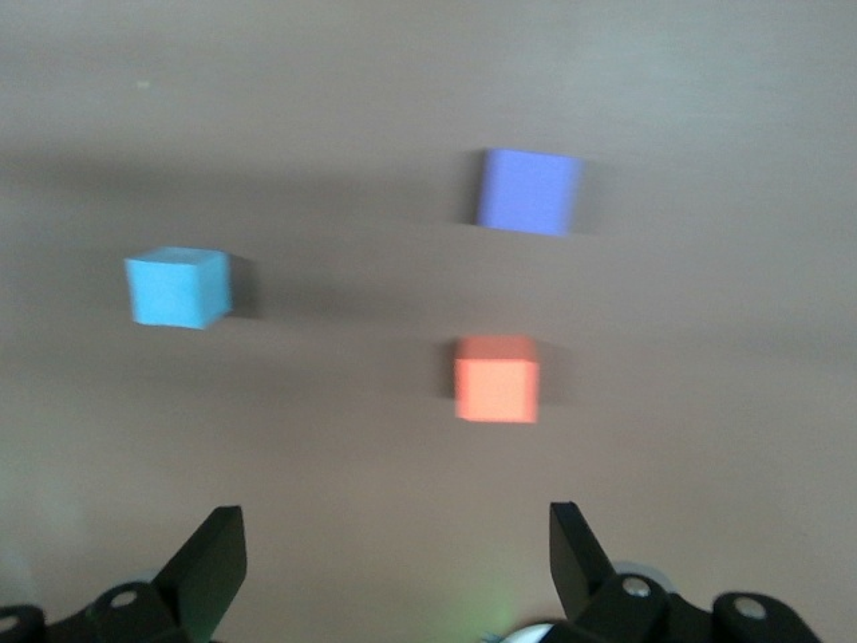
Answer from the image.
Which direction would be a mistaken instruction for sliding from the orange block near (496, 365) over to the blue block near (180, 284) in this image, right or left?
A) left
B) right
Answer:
B
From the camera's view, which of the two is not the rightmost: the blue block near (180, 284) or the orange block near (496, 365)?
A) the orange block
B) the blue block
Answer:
B
